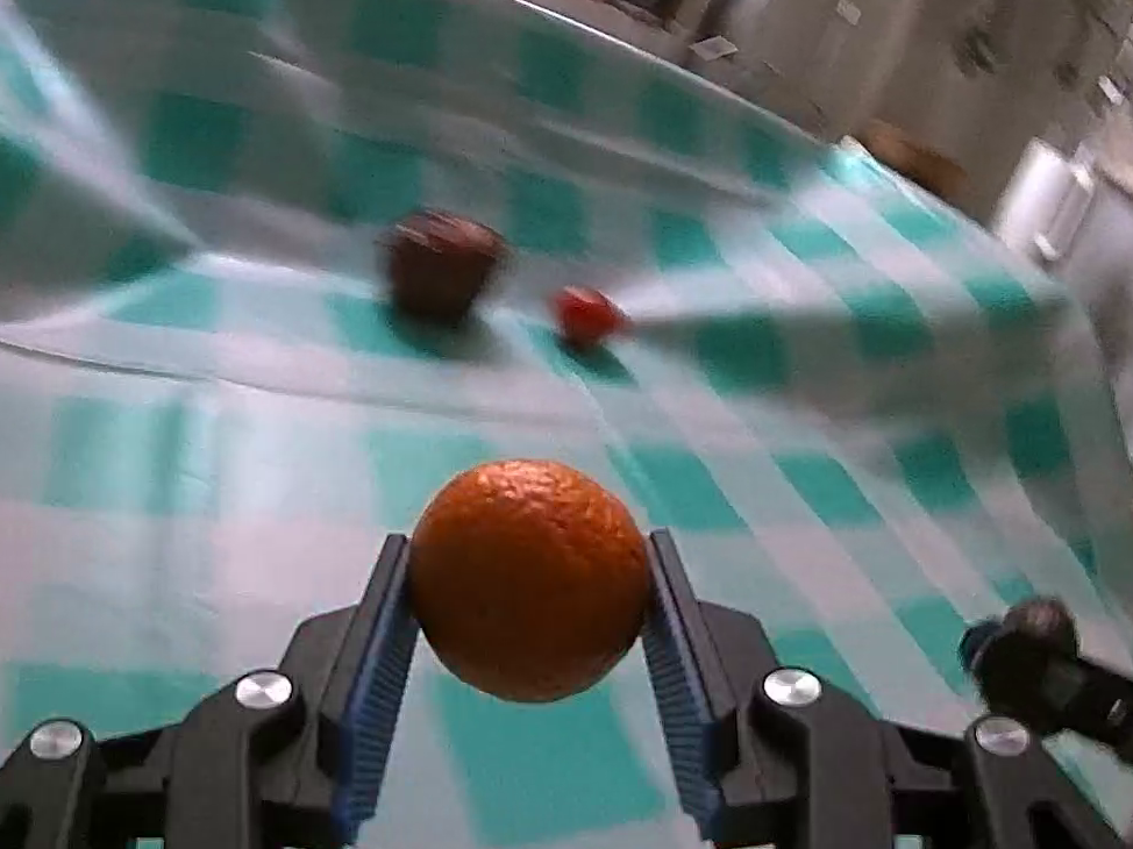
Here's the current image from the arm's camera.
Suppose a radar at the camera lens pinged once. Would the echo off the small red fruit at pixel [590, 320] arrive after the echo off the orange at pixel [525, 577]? yes
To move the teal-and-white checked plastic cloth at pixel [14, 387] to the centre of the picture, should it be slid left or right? right
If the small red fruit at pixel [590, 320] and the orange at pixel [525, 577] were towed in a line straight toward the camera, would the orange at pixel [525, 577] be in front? yes
